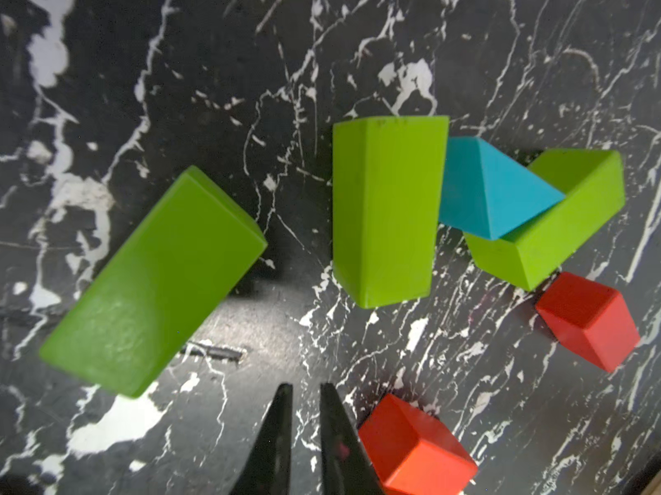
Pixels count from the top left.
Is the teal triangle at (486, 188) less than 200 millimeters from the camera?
Yep
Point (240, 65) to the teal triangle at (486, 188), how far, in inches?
It comes to 3.6 inches.
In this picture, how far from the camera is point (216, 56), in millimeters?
Point (216, 56) sits about 84 millimeters away.
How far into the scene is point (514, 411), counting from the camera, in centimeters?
Estimated at 21.6 centimeters.
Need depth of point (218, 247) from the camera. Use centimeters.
Approximately 7.2 centimeters.
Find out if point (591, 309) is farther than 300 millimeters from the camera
Nope
